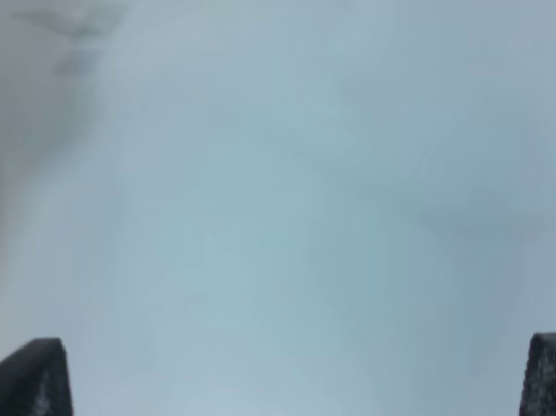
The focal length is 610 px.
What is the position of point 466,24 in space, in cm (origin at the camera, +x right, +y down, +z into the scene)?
(8.1, -7.9, 27.1)

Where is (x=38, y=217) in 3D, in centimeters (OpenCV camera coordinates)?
(-11.1, 0.4, 28.6)

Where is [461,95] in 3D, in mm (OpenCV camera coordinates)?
(79, -48, 270)

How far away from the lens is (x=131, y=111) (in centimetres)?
27.8

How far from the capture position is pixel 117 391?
28.4 centimetres

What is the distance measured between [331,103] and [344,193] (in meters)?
0.04

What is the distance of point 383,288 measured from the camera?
0.885 feet

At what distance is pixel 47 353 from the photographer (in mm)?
108

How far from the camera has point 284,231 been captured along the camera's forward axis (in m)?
0.27

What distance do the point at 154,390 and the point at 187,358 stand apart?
0.02 m

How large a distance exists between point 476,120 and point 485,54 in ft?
0.09

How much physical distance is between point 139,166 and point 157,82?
38mm

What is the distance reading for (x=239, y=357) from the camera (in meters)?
0.28

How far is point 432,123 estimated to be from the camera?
27.0 centimetres

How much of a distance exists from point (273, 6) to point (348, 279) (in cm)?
12.4

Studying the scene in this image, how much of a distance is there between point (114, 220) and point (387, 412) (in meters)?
0.15

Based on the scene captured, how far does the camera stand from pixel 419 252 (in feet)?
0.88

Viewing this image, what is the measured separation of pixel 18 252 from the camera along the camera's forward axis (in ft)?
0.94
